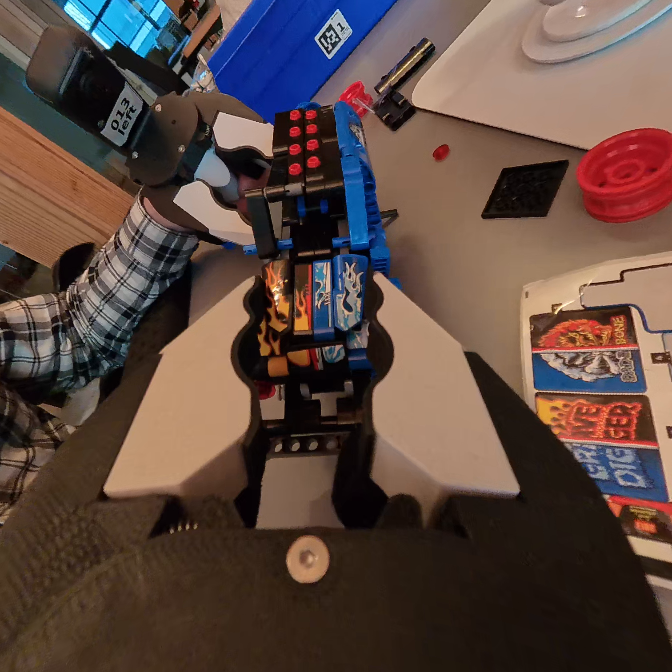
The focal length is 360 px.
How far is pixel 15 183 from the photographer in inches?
22.99

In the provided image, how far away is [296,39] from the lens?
398mm

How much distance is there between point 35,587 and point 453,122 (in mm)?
303

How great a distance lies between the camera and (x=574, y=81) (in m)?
0.20

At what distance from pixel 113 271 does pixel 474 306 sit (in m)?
0.39

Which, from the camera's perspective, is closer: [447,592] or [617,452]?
[447,592]

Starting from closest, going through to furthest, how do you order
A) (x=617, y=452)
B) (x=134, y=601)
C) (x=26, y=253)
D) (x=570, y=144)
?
(x=134, y=601) → (x=617, y=452) → (x=570, y=144) → (x=26, y=253)

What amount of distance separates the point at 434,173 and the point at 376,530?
0.24 meters

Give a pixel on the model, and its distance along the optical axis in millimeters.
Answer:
(316, 171), 156 millimeters

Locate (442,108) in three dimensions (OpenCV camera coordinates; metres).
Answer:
(0.078, -0.171, 0.261)

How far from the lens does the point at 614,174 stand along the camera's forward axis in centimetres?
15.4

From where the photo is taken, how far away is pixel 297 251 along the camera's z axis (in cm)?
15.8

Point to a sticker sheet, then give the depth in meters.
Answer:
(625, 415), 0.130 meters

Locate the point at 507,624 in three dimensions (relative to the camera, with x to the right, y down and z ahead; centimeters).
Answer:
(2.0, 3.5, 4.8)

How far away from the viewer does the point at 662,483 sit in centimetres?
11.9

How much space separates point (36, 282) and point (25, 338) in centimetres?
346.9

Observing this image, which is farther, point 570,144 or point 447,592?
point 570,144

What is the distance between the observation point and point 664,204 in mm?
147

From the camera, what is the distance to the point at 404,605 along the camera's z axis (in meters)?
0.05

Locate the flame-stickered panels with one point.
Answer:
(316, 300)
